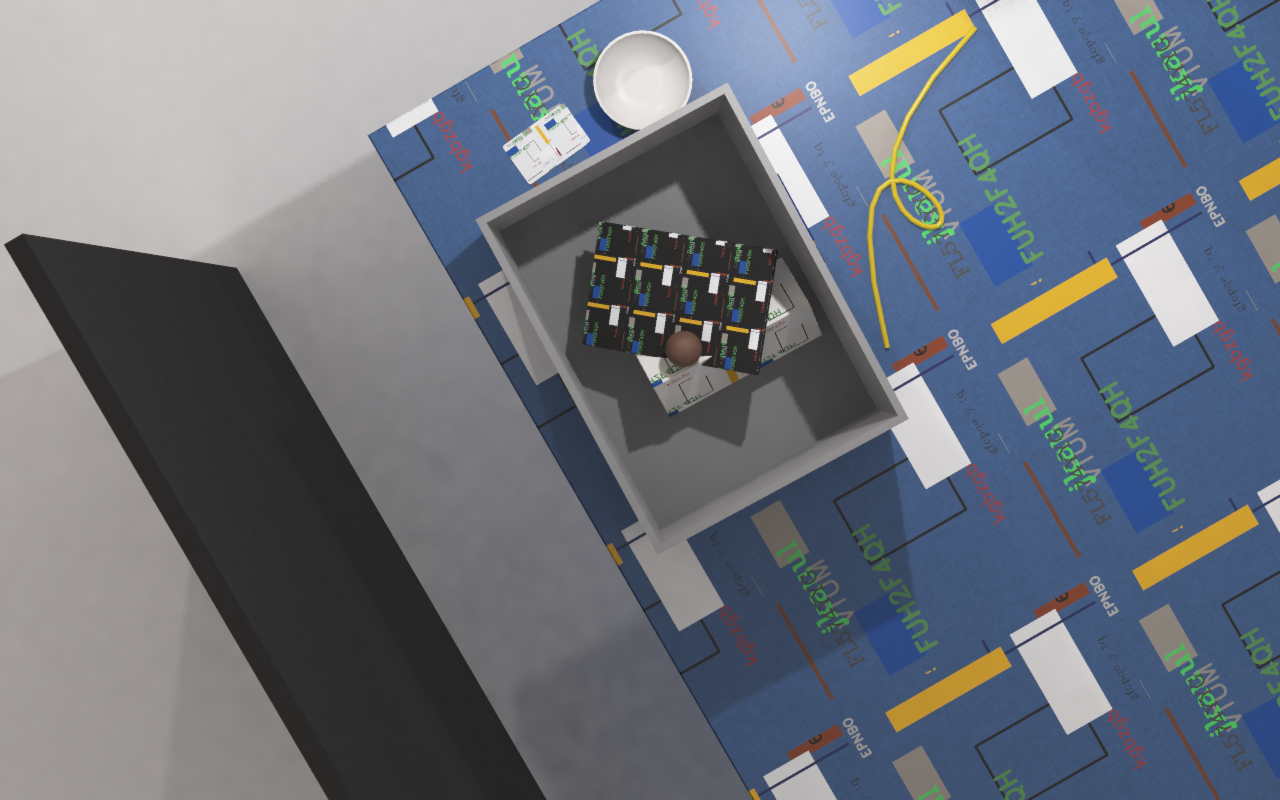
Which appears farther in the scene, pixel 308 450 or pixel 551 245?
pixel 308 450

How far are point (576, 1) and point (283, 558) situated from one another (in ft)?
3.70

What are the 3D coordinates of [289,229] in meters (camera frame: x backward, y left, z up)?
(-3.321, 0.489, 0.238)

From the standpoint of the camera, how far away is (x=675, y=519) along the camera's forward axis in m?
2.70

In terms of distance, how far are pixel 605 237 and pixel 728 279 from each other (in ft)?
0.48

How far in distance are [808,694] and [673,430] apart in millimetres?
340

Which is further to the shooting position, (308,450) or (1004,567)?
(308,450)

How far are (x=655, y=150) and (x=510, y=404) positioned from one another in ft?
2.34

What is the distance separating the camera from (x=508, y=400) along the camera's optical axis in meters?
3.33

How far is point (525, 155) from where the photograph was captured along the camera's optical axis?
2708 millimetres

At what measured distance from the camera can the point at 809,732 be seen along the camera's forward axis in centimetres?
272.8

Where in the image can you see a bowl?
[642, 78]

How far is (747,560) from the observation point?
272.2 centimetres

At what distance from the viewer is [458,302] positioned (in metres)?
3.32

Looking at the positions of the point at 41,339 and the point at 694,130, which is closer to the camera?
the point at 694,130

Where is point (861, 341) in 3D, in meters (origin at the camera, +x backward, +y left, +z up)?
(-2.495, -0.232, 0.061)

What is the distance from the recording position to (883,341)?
106.74 inches

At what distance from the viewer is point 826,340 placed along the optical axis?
8.899 ft
